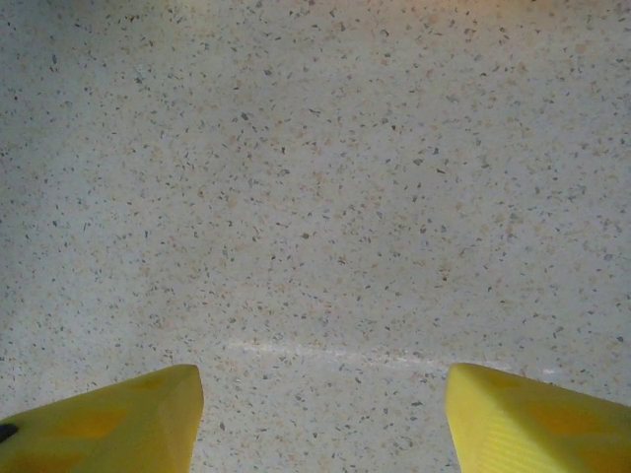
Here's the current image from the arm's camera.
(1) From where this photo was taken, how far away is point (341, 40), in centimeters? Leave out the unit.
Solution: 19.5
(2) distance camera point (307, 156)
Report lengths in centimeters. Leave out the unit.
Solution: 20.8
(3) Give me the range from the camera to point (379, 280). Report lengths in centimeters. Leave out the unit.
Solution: 20.7
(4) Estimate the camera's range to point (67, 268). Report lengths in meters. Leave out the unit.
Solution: 0.262
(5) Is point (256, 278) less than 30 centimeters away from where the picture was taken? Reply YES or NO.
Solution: YES
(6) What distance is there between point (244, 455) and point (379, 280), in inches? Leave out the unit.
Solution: 5.8
